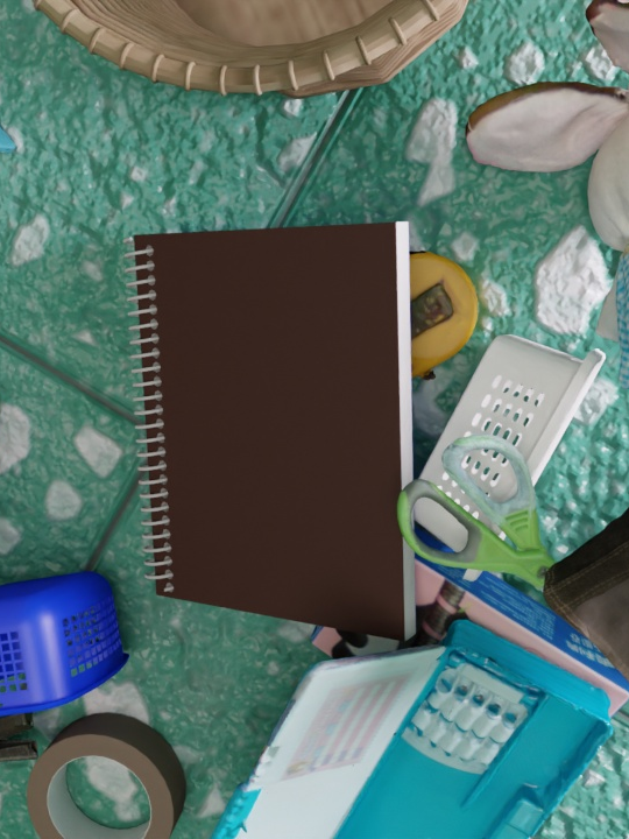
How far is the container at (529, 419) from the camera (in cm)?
55.7
